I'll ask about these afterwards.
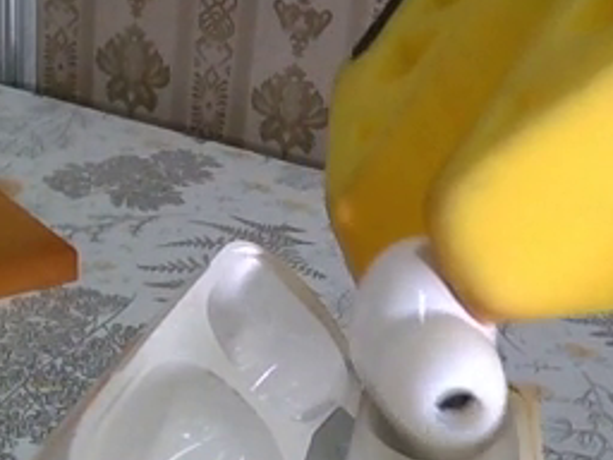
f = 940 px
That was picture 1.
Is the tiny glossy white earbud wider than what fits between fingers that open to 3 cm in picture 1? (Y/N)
N
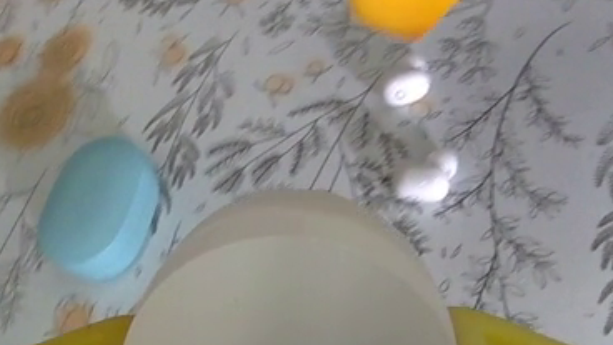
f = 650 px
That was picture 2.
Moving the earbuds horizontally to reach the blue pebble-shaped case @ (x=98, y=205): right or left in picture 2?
left
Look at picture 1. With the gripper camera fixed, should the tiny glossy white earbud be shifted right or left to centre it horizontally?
left
